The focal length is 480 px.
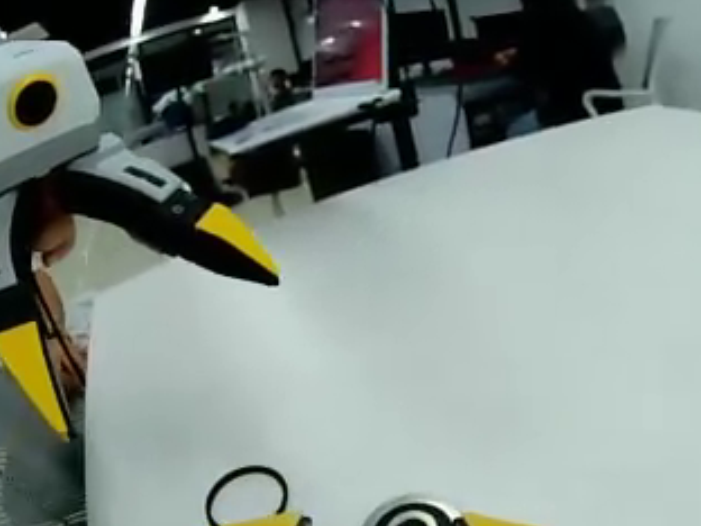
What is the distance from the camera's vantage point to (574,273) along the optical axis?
0.336m

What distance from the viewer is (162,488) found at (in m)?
0.224

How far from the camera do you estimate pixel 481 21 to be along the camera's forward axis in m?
3.166

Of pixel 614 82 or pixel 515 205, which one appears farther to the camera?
pixel 614 82

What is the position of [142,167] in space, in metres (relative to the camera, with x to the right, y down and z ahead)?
(-0.111, -0.051, 0.233)

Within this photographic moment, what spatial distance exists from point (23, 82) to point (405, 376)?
258 mm

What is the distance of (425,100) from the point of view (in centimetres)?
199.6

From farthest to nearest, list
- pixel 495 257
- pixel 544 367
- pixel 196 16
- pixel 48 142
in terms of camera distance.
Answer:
pixel 196 16
pixel 495 257
pixel 544 367
pixel 48 142

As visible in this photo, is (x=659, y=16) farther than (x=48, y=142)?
Yes

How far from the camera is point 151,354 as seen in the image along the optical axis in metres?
0.364

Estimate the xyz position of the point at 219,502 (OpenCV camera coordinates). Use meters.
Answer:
(-0.068, 0.119, 0.210)

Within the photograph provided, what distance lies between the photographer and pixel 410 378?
0.887 feet

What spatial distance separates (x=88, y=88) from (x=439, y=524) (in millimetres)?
251

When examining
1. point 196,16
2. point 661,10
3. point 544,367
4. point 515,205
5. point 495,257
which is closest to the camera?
point 544,367

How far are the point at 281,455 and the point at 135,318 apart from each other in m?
0.272

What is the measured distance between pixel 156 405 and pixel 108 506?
90 mm

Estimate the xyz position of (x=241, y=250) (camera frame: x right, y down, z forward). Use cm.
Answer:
(-5.1, -0.6, 21.9)

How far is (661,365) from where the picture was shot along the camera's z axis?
0.222 m

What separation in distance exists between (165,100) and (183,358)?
364.8cm

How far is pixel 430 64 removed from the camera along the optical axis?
258.2cm

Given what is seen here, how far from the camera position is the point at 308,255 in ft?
1.585

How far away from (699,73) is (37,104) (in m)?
2.373
